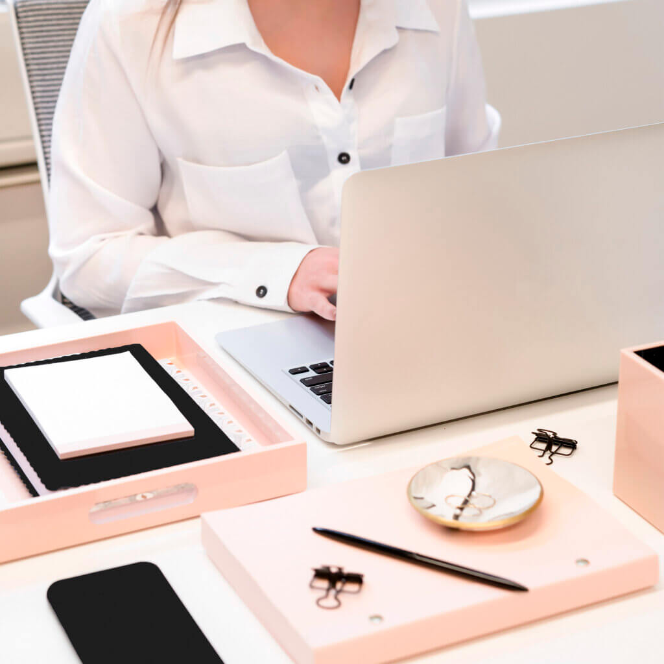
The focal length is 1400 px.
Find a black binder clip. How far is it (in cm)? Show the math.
Location: (334, 585)
Edges: (309, 587), (363, 578)
Apparent size = √((363 − 309)² + (587 − 578)²) = 55 px
Physical size ≈ 3.3 cm
Depth = focal length × physical size ÷ apparent size = 1400 × 3.3 ÷ 55 = 84.0 cm
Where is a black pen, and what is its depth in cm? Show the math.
Location: (420, 559)
Edges: (314, 530), (526, 589)
Apparent size = √((526 − 314)² + (589 − 530)²) = 220 px
Physical size ≈ 13.3 cm
Depth = focal length × physical size ÷ apparent size = 1400 × 13.3 ÷ 220 = 84.6 cm
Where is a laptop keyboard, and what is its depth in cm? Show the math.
Location: (316, 379)
Edges: (302, 366), (331, 392)
Apparent size = √((331 − 302)² + (392 − 366)²) = 39 px
Physical size ≈ 3.0 cm
Depth = focal length × physical size ÷ apparent size = 1400 × 3.0 ÷ 39 = 107.7 cm
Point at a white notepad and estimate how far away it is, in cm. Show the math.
Location: (96, 404)
Edges: (10, 386), (192, 426)
Apparent size = √((192 − 10)² + (426 − 386)²) = 186 px
Physical size ≈ 13.1 cm
Depth = focal length × physical size ÷ apparent size = 1400 × 13.1 ÷ 186 = 98.6 cm
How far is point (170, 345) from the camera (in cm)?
112.7
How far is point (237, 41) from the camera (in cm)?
140.9
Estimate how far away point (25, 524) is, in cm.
88.9
